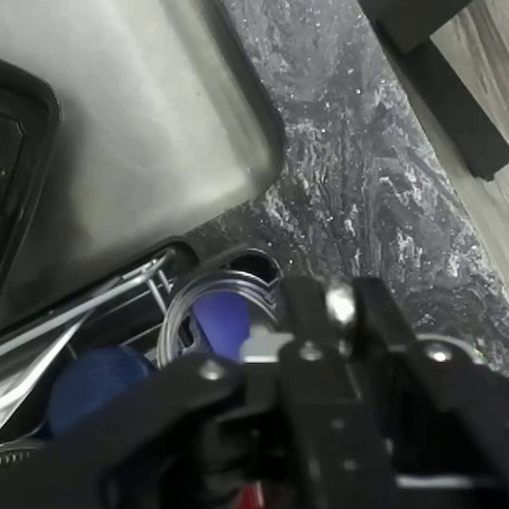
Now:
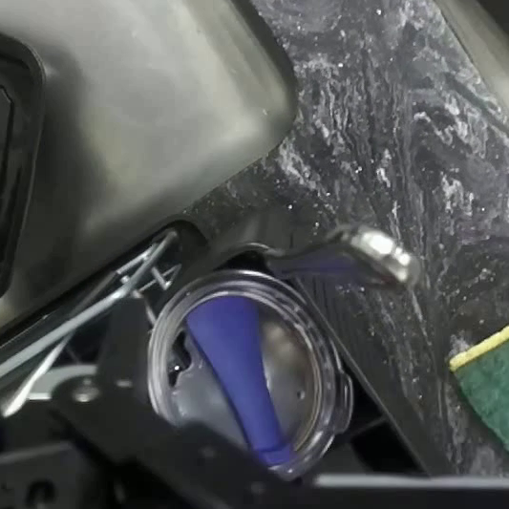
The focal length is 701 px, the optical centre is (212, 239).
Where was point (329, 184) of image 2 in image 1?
[305, 228]
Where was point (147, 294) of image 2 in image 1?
[158, 289]
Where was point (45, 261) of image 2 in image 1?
[31, 281]
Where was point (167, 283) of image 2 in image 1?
[170, 284]
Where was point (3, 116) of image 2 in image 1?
[13, 146]
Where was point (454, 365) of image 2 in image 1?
hidden
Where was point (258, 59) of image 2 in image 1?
[248, 123]
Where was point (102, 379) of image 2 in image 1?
on the gripper
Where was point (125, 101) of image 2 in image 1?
[126, 146]
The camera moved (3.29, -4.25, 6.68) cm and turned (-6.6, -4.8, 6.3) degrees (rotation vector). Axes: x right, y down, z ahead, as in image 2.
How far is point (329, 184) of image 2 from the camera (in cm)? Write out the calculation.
In image 1: (305, 228)
Lens distortion: small
With the camera's turn undone = (305, 228) rotated by (6.6, 4.8, -6.3) degrees = (360, 132)
Shift in y = 132 - 184 = -52 px
Pixels from centre = 132 - 239 = -107 px
Depth = (focal length * move down - pixels from centre * move ahead) / shift = (701 * (-4.25) - (-107) * 6.68) / (-52) = (-2979.25 - (-714.76)) / (-52) = -2264.49 / (-52) = 43.5 cm
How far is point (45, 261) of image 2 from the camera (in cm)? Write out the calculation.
In image 1: (31, 281)
Lens distortion: small
With the camera's turn undone = (31, 281) rotated by (6.6, 4.8, -6.3) degrees = (94, 216)
Shift in x = 94 - 45 = 49 px
Pixels from centre = 94 - 212 = -118 px
Depth = (focal length * move right - pixels from centre * move ahead) / shift = (701 * 3.29 - (-118) * 6.68) / 49 = (2306.29 - (-788.24)) / 49 = 3094.53 / 49 = 63.2 cm
